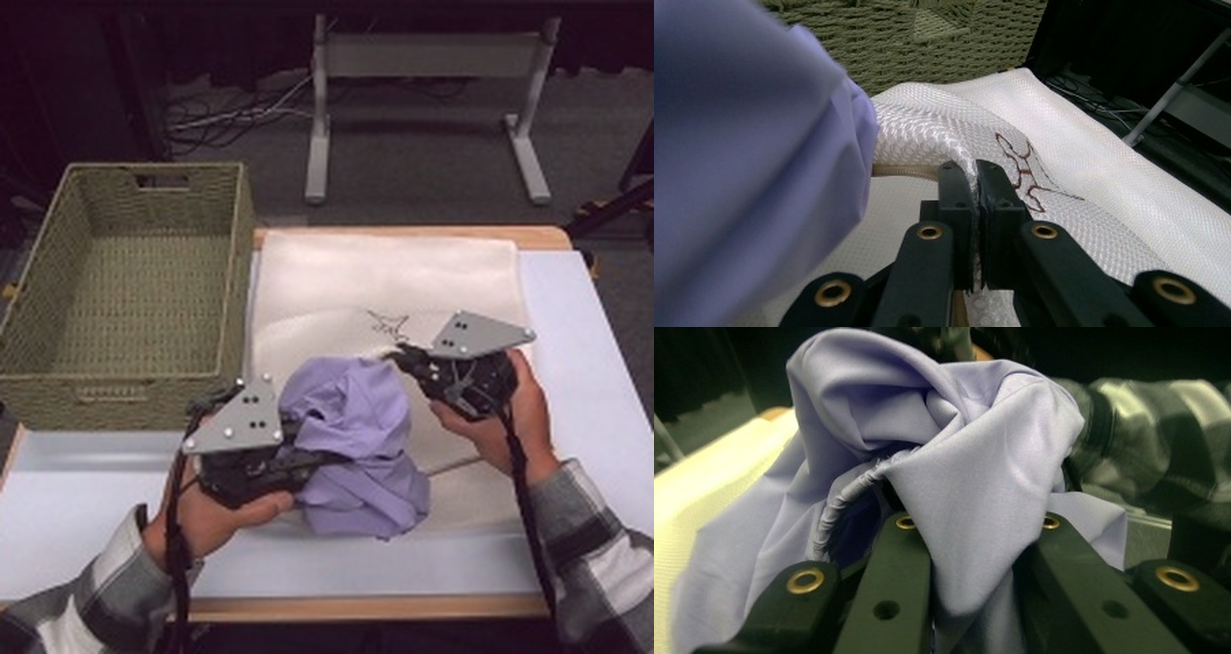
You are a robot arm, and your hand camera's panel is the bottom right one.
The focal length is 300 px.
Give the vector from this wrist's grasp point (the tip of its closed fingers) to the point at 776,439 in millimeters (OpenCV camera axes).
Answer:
(-270, -78, 363)

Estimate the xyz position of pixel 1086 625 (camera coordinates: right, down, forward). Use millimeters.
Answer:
(23, 21, 46)

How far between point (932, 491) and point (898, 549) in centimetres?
1.6

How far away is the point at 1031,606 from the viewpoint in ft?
0.238

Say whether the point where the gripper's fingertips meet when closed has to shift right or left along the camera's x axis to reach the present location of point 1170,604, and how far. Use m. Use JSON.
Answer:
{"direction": "right", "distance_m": 0.036}

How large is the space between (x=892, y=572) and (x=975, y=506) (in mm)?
25

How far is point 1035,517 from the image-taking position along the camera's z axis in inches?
2.81

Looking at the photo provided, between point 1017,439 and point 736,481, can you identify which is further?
point 736,481

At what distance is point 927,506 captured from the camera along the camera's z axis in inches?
2.72

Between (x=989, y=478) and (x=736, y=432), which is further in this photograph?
(x=736, y=432)

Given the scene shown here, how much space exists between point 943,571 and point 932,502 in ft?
0.053

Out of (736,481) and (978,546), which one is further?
(736,481)

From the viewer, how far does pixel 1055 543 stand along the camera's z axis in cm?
6.9

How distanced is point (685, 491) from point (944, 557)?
1.453 ft

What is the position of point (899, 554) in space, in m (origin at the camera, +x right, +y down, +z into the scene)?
(-0.010, 0.015, 0.067)

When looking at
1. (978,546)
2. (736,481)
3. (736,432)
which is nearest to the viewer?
(978,546)

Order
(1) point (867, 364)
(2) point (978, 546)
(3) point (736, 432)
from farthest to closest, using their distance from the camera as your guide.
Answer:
1. (3) point (736, 432)
2. (1) point (867, 364)
3. (2) point (978, 546)

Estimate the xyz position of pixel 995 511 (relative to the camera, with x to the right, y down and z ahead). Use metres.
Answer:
(0.013, 0.005, 0.071)

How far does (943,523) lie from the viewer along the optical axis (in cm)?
6.9

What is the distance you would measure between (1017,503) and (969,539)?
0.049ft

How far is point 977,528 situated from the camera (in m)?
0.069

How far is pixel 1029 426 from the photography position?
0.079 m

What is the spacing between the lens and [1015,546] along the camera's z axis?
6.9cm

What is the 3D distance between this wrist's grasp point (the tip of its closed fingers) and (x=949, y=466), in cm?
3.8

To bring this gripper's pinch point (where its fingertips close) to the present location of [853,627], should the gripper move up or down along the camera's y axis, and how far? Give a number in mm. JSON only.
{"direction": "down", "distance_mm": 27}

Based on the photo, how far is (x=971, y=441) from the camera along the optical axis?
7.3cm
